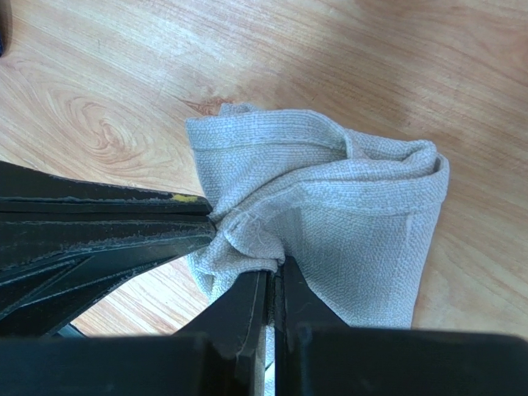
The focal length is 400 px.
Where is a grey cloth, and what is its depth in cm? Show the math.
Pixel: (325, 193)
Opposite edges: (207, 197), (431, 234)
Span in the image = √((431 − 207)² + (234 − 197)²) = 227 px
Real span ≈ 6.8 cm
Distance from the camera = focal length × real span ÷ span in the image = 400 × 6.8 ÷ 227 = 12.0 cm
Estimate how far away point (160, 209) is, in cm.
10.5
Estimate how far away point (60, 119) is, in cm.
20.8
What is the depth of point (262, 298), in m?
0.10
